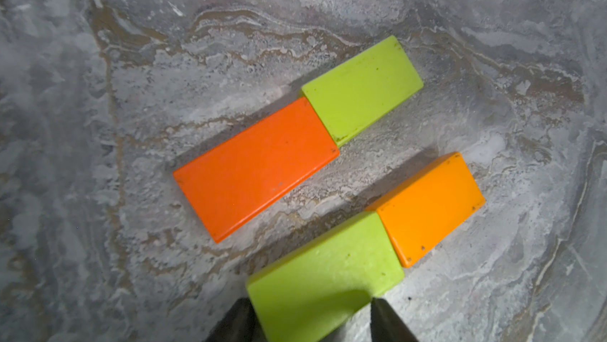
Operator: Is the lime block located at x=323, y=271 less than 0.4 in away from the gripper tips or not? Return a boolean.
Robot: false
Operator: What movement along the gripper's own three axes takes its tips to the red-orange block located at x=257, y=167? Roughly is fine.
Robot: left by 1 in, up by 2 in and forward by 1 in
